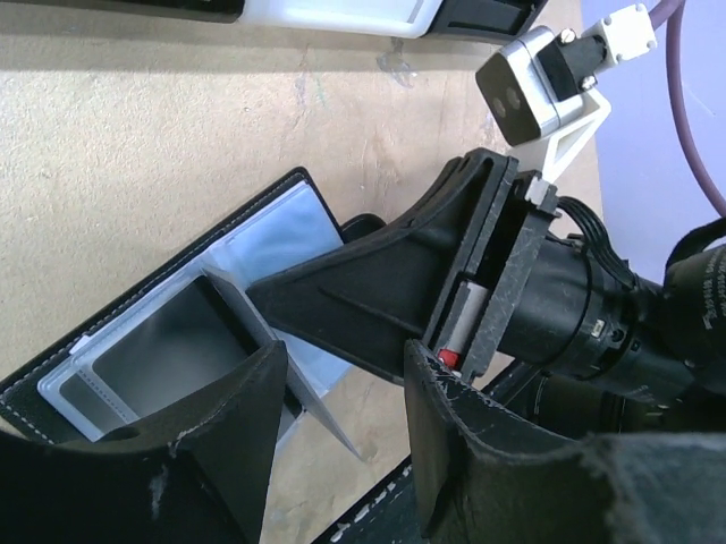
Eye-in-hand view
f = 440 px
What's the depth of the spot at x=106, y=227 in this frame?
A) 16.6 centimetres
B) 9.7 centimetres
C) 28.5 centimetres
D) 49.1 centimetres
A)
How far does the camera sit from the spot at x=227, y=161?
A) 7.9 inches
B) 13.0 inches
A)
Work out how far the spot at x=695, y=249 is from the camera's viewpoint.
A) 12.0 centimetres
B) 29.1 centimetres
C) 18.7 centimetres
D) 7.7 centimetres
C)
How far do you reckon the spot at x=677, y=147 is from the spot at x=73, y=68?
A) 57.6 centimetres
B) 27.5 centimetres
A)
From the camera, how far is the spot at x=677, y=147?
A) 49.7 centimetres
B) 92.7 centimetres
A)
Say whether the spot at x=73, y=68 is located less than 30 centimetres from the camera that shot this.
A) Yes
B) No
A)
